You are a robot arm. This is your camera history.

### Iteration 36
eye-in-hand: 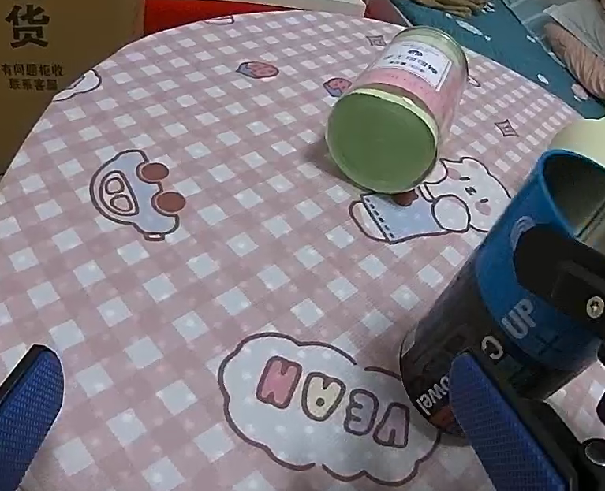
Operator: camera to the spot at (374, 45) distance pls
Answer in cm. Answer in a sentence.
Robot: It's roughly 44.2 cm from the lens.
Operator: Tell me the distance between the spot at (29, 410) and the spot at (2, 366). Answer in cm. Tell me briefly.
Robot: Close to 10.3 cm.
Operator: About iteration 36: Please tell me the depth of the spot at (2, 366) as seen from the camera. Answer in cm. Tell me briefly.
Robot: Looks like 16.8 cm.

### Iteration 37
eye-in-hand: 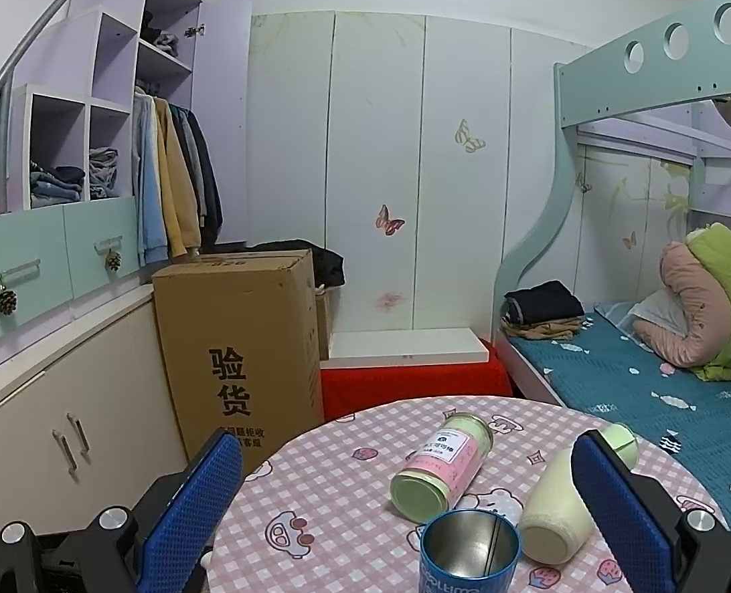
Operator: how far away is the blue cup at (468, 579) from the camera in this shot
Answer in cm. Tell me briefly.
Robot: 19.4 cm or so.
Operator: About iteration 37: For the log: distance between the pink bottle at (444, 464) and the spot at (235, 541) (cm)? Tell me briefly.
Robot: About 22.9 cm apart.
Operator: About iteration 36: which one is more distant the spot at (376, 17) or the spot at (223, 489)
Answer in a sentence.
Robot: The farther one is the spot at (376, 17).
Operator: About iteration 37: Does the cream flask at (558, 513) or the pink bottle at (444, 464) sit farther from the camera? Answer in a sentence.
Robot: The pink bottle is more distant.
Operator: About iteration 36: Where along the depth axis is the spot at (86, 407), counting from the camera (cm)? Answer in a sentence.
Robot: That's 16.9 cm.
